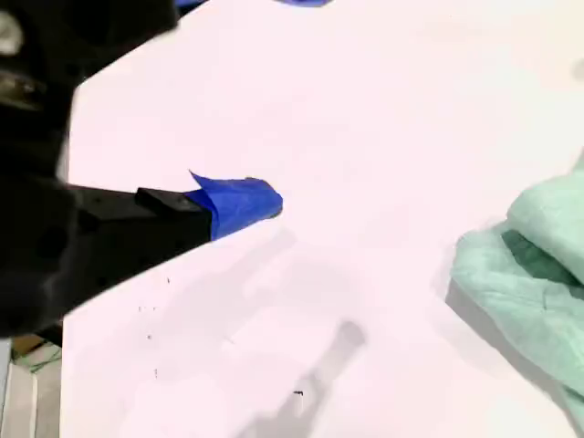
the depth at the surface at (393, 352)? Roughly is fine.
0.14m
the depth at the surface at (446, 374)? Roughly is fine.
0.13m
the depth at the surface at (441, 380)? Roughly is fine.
0.13m
